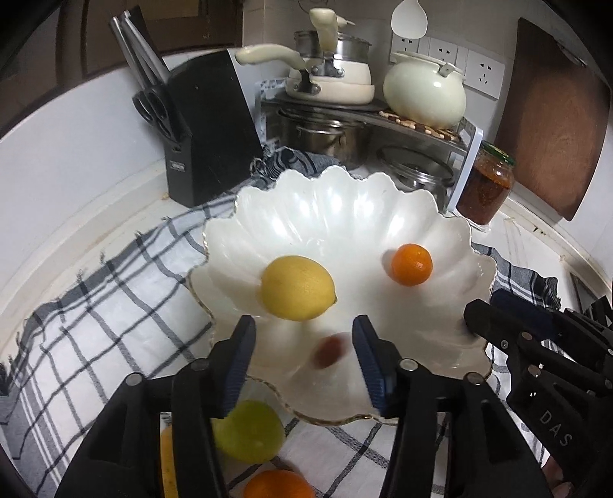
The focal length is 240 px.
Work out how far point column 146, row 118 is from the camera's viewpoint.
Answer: The z-distance from the camera to point column 146, row 118 is 0.232 m.
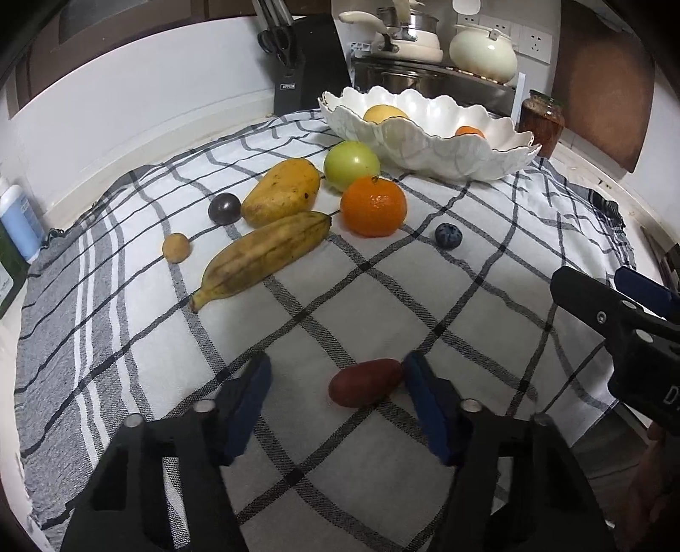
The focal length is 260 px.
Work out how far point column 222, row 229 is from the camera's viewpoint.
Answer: The z-distance from the camera to point column 222, row 229 is 0.197 m.
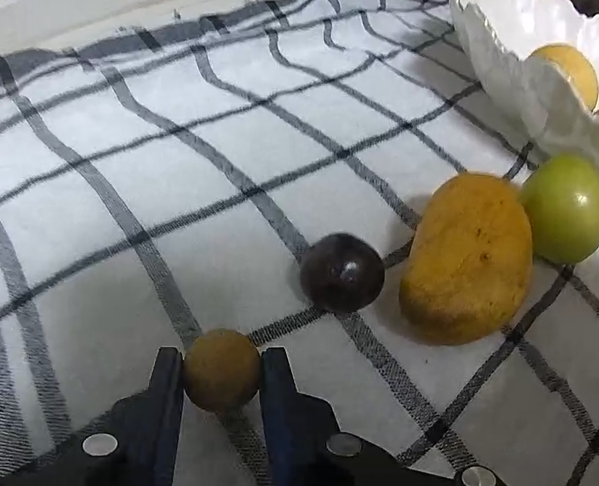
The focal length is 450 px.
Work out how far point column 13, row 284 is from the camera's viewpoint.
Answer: The z-distance from the camera to point column 13, row 284 is 0.149 m.
